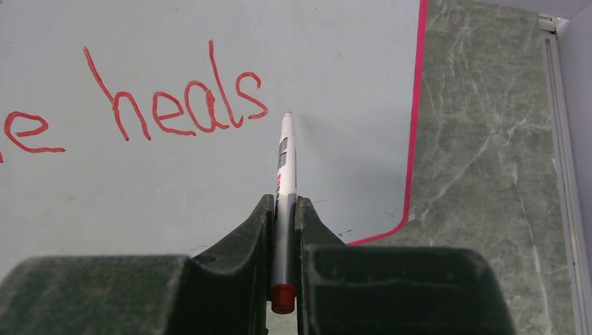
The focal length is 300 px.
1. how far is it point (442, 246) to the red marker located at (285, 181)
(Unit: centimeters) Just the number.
29.0
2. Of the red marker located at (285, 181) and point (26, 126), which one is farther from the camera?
point (26, 126)
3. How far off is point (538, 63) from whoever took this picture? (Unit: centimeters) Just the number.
46.5
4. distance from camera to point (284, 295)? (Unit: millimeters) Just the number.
98
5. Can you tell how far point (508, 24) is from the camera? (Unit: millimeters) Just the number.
488
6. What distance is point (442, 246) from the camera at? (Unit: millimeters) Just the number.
363
